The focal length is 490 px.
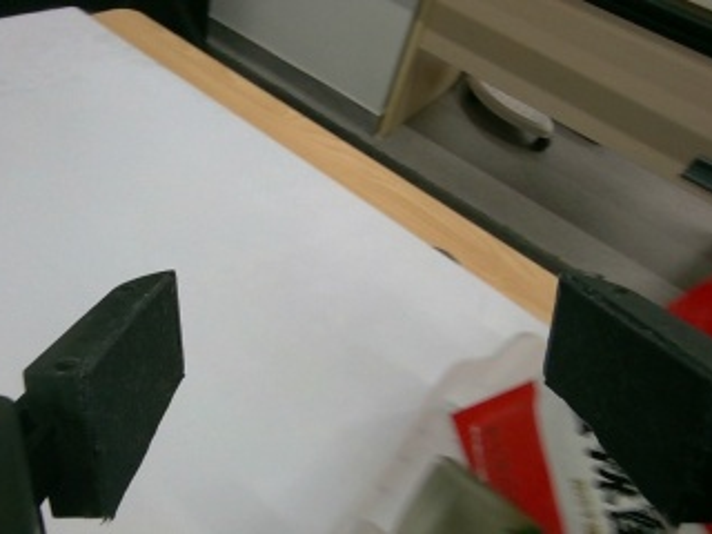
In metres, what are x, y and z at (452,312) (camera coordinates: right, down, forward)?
(0.079, 0.038, 0.405)

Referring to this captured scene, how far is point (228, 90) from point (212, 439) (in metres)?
0.426

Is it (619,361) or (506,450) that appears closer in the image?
(619,361)

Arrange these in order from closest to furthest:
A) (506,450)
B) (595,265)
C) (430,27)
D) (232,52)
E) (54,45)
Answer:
1. (506,450)
2. (54,45)
3. (430,27)
4. (595,265)
5. (232,52)

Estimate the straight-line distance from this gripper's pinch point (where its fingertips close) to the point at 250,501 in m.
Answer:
0.214

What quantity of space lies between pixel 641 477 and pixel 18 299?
359 mm

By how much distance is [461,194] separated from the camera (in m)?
1.565

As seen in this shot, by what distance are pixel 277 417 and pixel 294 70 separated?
1.584 meters

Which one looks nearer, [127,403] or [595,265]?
[127,403]

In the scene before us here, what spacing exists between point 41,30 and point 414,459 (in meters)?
0.591

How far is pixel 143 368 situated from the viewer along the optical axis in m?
0.078

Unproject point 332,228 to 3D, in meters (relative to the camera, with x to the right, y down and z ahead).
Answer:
(-0.022, -0.035, 0.433)

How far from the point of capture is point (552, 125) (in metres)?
1.814

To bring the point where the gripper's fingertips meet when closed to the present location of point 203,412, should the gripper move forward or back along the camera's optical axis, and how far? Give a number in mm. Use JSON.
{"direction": "forward", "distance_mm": 185}

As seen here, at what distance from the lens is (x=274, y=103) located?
57.2 centimetres

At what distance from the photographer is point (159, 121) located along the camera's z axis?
467 mm

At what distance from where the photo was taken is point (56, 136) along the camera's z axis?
0.417 metres

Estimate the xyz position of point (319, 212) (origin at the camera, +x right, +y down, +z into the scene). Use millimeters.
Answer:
(-34, -50, 441)

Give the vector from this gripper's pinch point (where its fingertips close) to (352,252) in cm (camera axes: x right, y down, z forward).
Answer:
(-0.4, -1.9, 30.8)

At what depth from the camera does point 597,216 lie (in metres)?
1.670

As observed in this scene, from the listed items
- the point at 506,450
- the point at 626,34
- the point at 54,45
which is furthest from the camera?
the point at 626,34

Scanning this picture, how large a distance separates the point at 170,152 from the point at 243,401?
258mm

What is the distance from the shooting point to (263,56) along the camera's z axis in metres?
1.714

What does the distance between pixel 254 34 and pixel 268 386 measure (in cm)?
166.8

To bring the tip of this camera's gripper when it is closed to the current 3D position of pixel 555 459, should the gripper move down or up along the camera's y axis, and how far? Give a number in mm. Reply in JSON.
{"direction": "down", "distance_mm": 95}

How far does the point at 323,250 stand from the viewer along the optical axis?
16.26 inches

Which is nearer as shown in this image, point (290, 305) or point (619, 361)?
point (619, 361)
